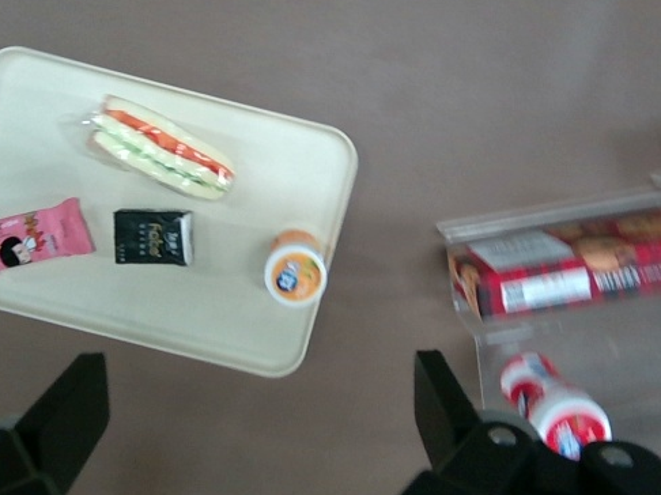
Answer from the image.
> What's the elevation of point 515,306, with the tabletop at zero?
About 111 millimeters
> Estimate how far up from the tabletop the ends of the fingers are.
About 382 millimeters
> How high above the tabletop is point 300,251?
About 83 millimeters
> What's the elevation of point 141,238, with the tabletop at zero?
About 30 millimeters
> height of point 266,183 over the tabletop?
About 0 millimeters
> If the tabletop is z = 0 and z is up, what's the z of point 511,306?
About 111 millimeters
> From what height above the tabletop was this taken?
About 531 millimeters
